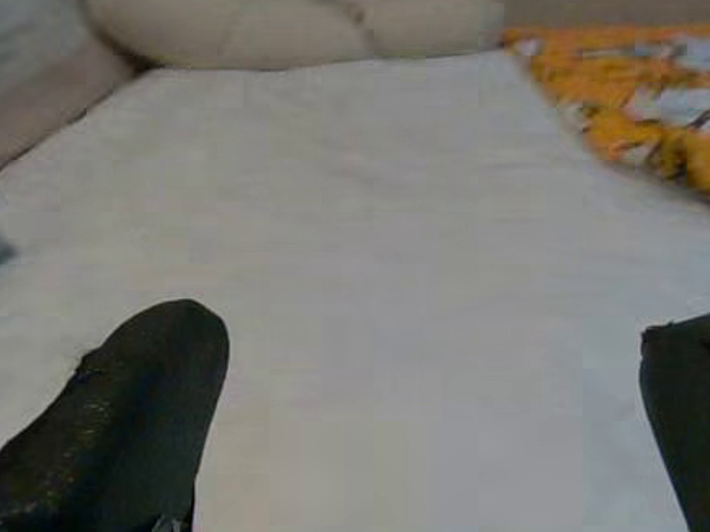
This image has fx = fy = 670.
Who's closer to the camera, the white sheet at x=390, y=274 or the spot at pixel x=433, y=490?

the spot at pixel x=433, y=490

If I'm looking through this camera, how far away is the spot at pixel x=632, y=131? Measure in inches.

about 32.1 in

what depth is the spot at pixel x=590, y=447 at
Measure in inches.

about 15.5 in

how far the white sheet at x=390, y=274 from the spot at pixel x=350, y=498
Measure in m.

about 0.241 m

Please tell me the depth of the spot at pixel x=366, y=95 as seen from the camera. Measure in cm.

about 104.0 cm

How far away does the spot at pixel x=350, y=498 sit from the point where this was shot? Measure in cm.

about 37.5 cm

